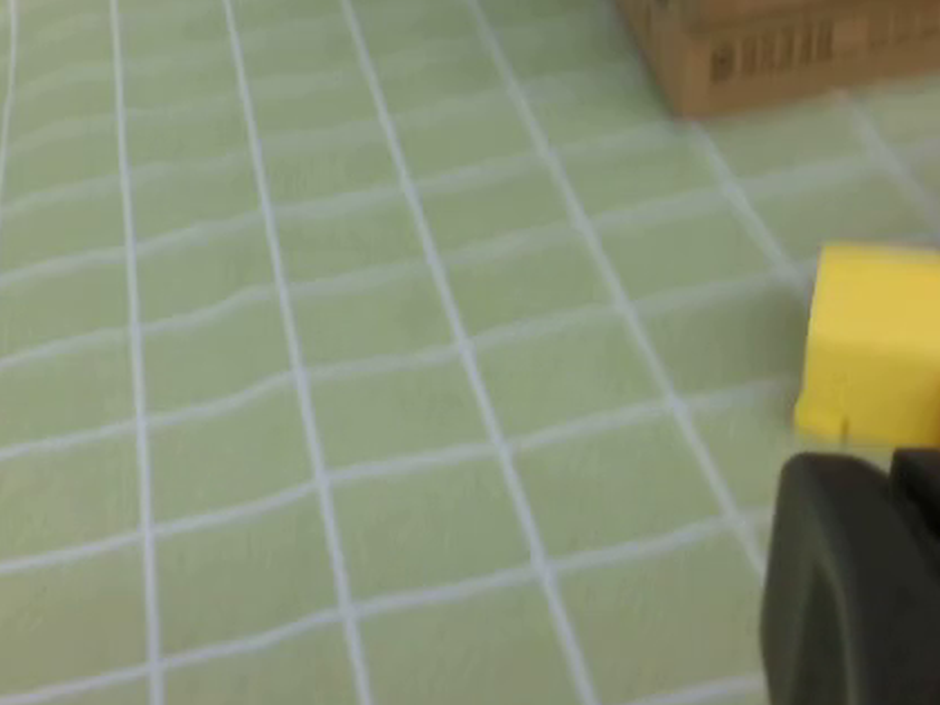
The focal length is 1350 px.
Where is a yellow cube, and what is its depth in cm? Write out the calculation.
Location: (885, 350)
Edges: (874, 441), (899, 248)
Span in pixels = sqrt((899 - 874)**2 + (441 - 248)**2) = 195 px
Actual span ~ 4.9 cm
Depth = focal length * actual span / span in pixels = 1350 * 4.9 / 195 = 33.9 cm
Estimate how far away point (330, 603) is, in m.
0.33
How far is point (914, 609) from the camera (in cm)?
8.4
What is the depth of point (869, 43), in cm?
44.0
